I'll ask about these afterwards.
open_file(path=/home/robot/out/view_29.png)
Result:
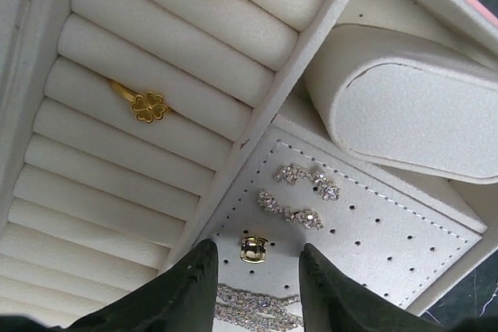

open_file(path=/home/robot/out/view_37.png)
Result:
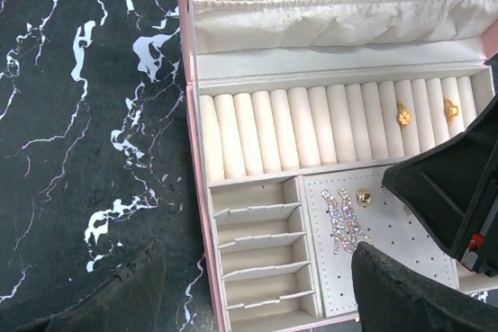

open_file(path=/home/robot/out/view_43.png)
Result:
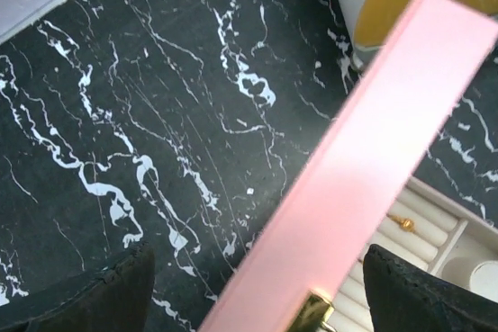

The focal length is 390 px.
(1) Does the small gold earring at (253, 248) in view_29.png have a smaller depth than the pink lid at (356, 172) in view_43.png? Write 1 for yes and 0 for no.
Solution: 0
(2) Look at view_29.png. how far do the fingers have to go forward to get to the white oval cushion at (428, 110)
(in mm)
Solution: 10
